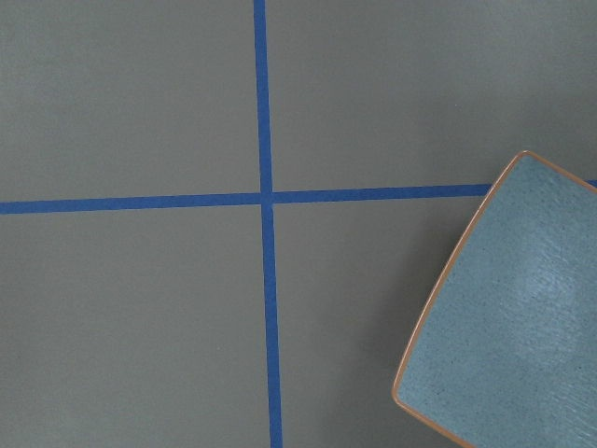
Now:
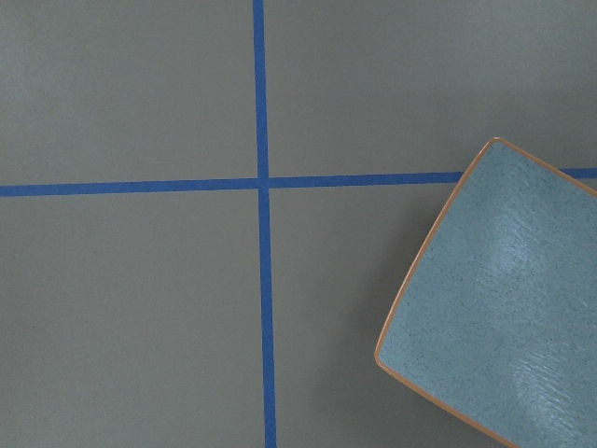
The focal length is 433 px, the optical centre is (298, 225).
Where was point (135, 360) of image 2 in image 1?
[130, 391]
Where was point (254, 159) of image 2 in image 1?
[256, 171]
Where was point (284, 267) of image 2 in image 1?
[290, 289]
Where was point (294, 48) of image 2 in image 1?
[299, 48]
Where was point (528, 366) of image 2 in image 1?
[556, 397]
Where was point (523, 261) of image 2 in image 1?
[551, 283]
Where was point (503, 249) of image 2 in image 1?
[529, 271]
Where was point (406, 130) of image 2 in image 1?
[421, 138]
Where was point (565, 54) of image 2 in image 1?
[593, 54]
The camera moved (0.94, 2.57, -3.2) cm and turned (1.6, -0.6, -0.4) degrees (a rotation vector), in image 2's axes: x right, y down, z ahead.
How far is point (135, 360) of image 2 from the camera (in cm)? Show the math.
In image 1: (130, 391)
Lens distortion: small
With the camera's turn undone = (130, 391) rotated by (-1.6, 0.6, 0.4) degrees = (132, 403)
Shift in y = 403 − 360 = 43 px
Pixels from centre = 403 − 225 = 178 px
Depth = (focal length × move down − pixels from centre × move ahead) / shift = (433 × 2.57 − 178 × (-3.2)) / 43 = (1112.81 − (-569.6)) / 43 = 1682.41 / 43 = 39.1 cm
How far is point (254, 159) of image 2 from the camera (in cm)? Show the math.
In image 1: (256, 171)
Lens distortion: small
With the camera's turn undone = (256, 171) rotated by (-1.6, 0.6, 0.4) degrees = (261, 183)
Shift in y = 183 − 159 = 24 px
Pixels from centre = 183 − 225 = -42 px
Depth = (focal length × move down − pixels from centre × move ahead) / shift = (433 × 2.57 − (-42) × (-3.2)) / 24 = (1112.81 − 134.4) / 24 = 978.41 / 24 = 40.8 cm
